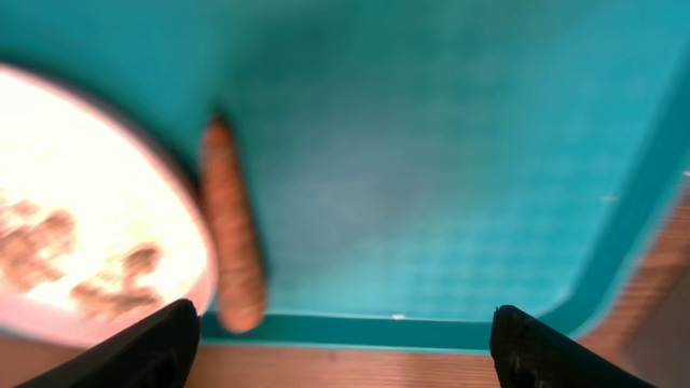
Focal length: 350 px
If you ran np.flipud on the photo, which side would the teal tray seen at (464, 130) appear on, right or left?
Right.
Suppose a half-photo thumbnail must exclude the carrot. Which half, left or right, should it show?
Right.
